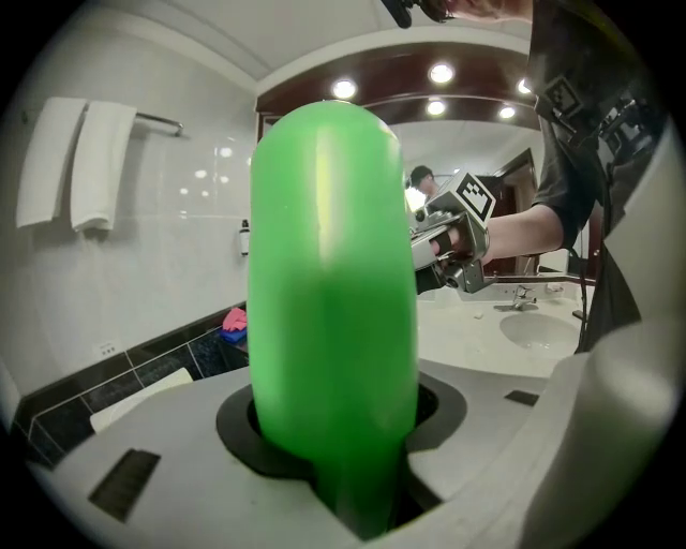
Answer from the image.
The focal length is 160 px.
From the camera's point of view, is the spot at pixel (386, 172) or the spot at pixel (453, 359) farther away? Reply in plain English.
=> It would be the spot at pixel (453, 359).
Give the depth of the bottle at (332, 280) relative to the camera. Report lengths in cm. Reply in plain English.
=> It's roughly 5.5 cm from the lens.
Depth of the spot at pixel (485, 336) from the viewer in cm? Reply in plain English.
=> 44.0 cm from the camera.
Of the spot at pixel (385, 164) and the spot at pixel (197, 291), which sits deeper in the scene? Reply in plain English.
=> Probably the spot at pixel (197, 291).
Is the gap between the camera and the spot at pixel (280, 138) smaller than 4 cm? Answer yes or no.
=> no
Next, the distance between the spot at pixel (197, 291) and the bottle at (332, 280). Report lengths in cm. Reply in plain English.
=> It's about 72.3 cm.
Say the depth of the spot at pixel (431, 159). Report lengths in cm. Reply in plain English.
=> About 168.7 cm.
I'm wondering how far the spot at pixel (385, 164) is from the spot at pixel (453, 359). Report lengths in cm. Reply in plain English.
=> Looks like 54.8 cm.
